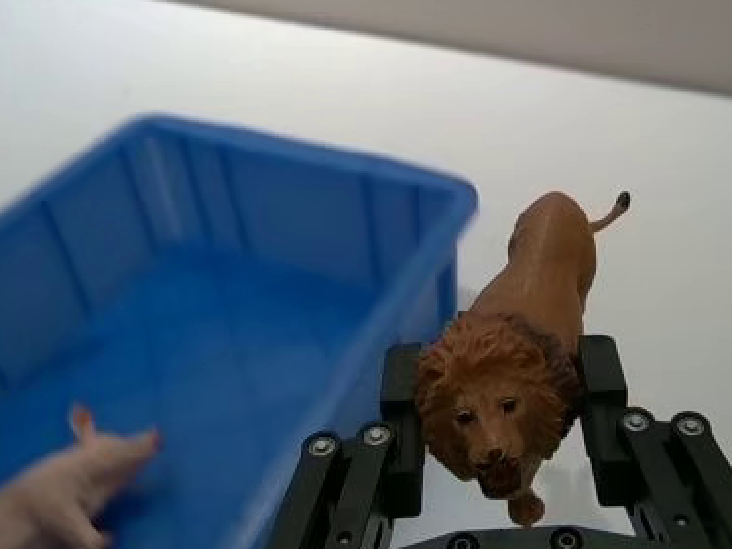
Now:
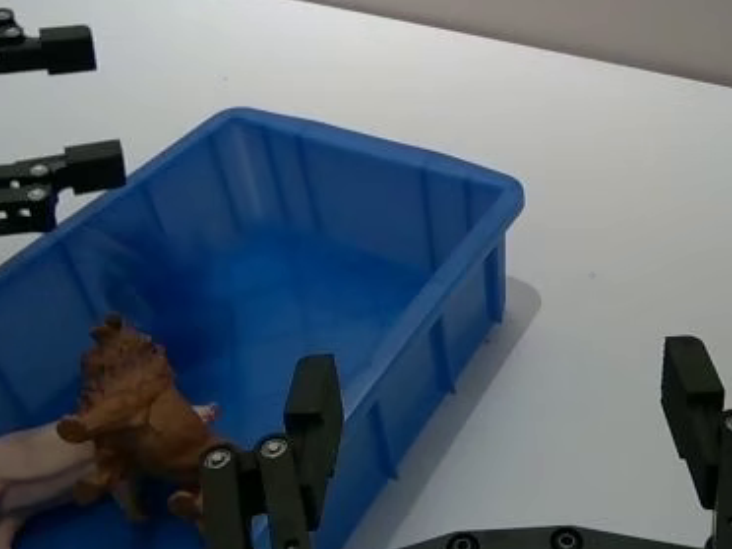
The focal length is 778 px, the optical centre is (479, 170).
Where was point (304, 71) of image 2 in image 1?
[215, 79]
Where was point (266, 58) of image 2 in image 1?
[172, 65]
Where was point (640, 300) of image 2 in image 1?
[597, 304]
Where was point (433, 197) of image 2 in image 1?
[377, 206]
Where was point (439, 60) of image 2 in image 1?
[362, 64]
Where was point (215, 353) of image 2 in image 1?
[136, 391]
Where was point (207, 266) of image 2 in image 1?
[120, 294]
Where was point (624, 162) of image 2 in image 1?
[565, 163]
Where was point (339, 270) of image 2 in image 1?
[272, 290]
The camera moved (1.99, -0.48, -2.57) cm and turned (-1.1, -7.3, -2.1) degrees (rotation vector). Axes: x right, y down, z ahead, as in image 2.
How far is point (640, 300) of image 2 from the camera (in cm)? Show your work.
In image 1: (597, 304)
Lens distortion: small
With the camera's turn undone = (597, 304) rotated by (1.1, 7.3, 2.1) degrees = (695, 298)
Parallax in x = 695 - 640 = 55 px
Pixels from centre = 695 - 479 = 216 px
Depth = (focal length * move right - pixels from centre * move ahead) / parallax = (778 * 1.99 - 216 * (-2.57)) / 55 = (1548.22 - (-555.12)) / 55 = 2103.34 / 55 = 38.2 cm
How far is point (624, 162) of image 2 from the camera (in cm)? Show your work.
In image 1: (565, 163)
Lens distortion: small
With the camera's turn undone = (565, 163) rotated by (1.1, 7.3, 2.1) degrees = (668, 153)
Parallax in x = 668 - 624 = 44 px
Pixels from centre = 668 - 479 = 189 px
Depth = (focal length * move right - pixels from centre * move ahead) / parallax = (778 * 1.99 - 189 * (-2.57)) / 44 = (1548.22 - (-485.73)) / 44 = 2033.95 / 44 = 46.2 cm
